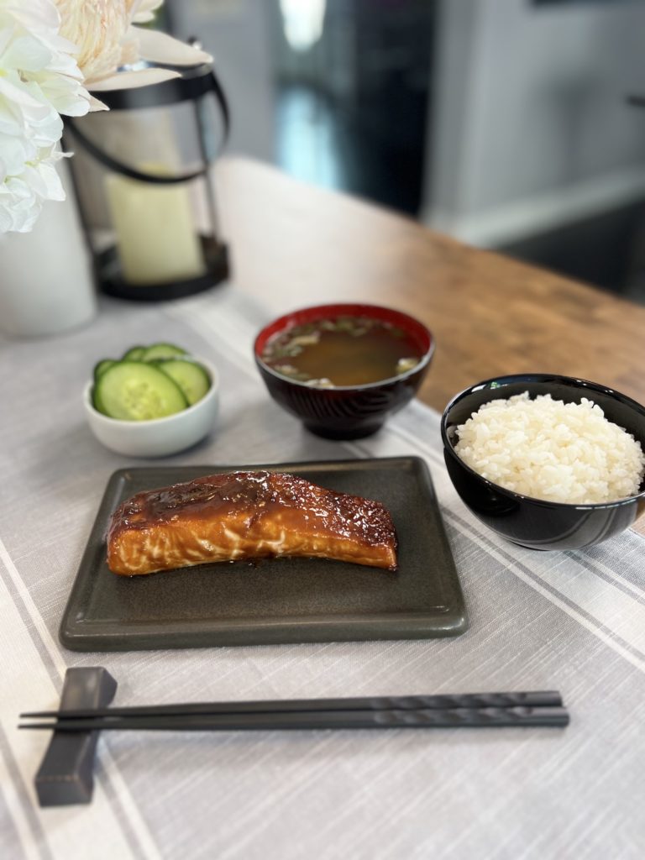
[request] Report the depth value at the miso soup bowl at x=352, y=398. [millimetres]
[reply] Around 587 millimeters.
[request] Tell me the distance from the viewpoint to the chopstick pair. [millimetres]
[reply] Around 454 millimeters.
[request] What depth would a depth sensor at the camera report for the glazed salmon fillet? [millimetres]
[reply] Around 517 millimeters.
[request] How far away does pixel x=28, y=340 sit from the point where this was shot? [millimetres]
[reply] Around 786 millimeters.
